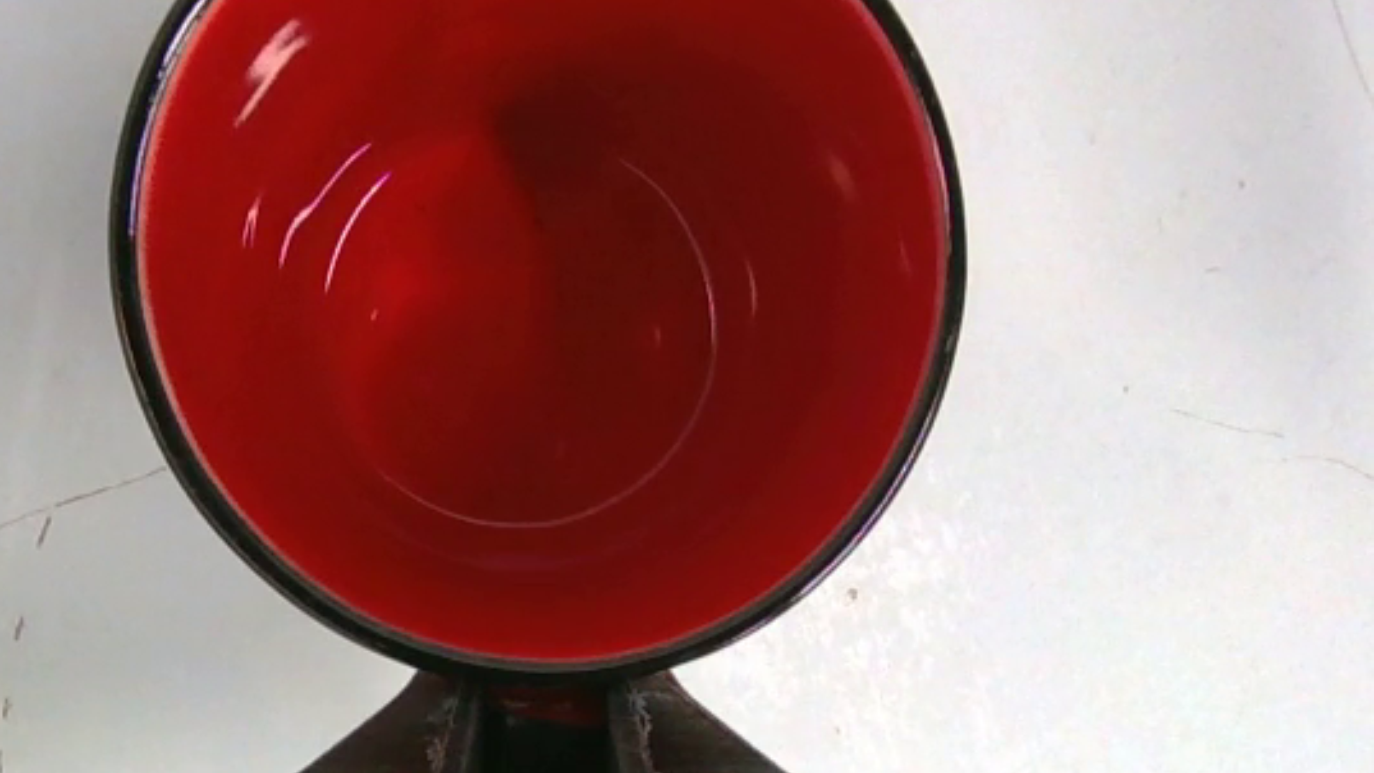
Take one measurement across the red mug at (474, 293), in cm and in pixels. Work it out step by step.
Actual span ≈ 9.0 cm
Edges: (116, 293), (960, 293)
Apparent span = 960 - 116 = 844 px
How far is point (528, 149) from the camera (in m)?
0.153
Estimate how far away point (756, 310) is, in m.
0.148
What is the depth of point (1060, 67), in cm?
20.8
